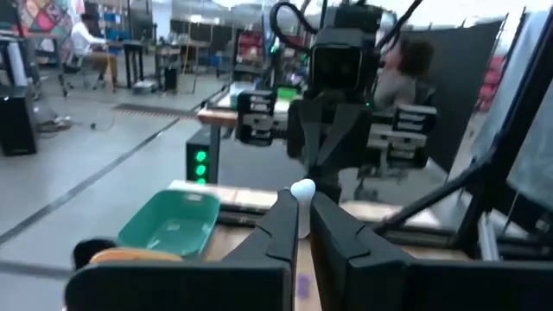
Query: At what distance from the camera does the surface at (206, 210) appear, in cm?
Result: 63.8 cm.
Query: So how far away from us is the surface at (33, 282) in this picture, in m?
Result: 1.401 m.
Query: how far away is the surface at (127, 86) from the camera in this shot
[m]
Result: 5.301 m.
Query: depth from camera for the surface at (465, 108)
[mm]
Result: 2937 mm.
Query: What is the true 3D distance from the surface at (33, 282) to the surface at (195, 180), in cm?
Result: 112.6 cm.
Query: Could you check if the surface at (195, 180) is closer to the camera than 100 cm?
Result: No.
